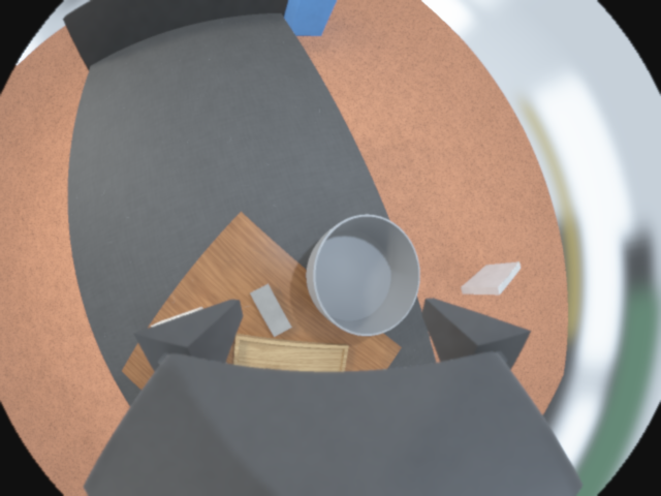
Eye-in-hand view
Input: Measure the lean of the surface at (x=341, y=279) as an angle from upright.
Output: approximately 90°
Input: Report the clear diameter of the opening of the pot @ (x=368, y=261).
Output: approximately 0.138 metres
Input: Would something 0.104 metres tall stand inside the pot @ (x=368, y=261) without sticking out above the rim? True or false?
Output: false
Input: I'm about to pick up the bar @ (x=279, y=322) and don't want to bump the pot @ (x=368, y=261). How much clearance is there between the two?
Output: approximately 0.039 metres
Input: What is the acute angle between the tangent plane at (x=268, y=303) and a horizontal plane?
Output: approximately 0°
